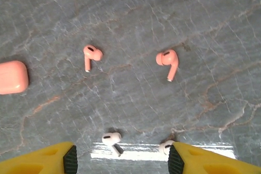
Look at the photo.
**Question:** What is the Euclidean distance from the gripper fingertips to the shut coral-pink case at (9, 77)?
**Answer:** I'd put it at 239 mm.

